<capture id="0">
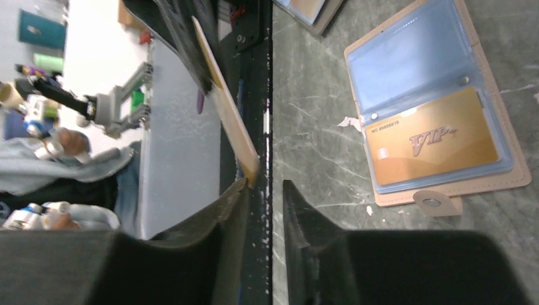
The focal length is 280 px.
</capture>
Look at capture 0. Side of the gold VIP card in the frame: right.
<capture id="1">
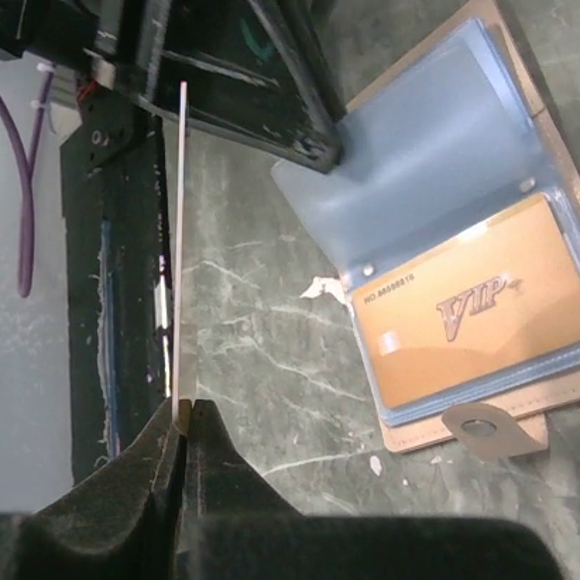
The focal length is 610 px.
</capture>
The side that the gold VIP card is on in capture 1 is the right.
